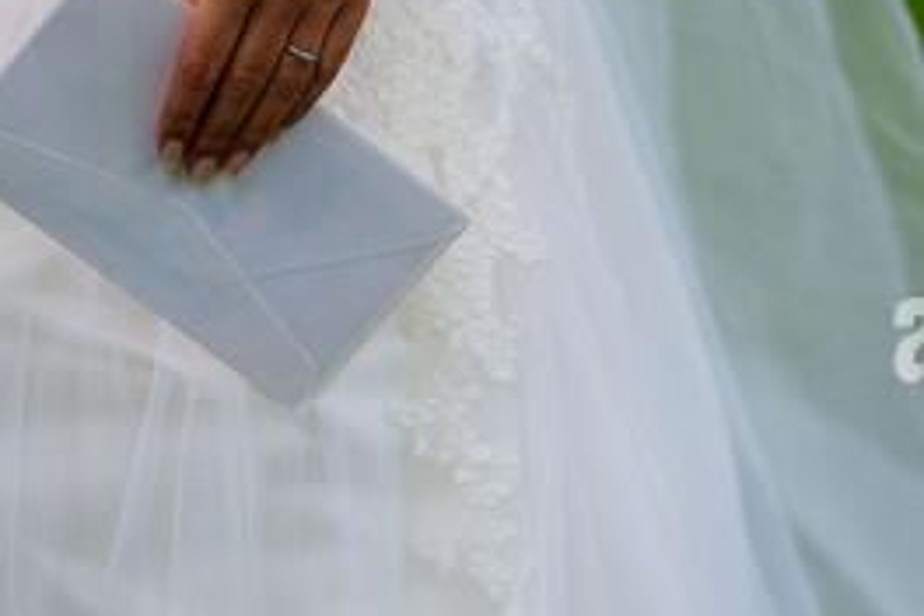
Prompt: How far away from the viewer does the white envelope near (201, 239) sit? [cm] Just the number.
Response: 188.2

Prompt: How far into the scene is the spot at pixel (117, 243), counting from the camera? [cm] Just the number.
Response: 187.8

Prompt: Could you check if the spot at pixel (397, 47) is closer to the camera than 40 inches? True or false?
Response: False.

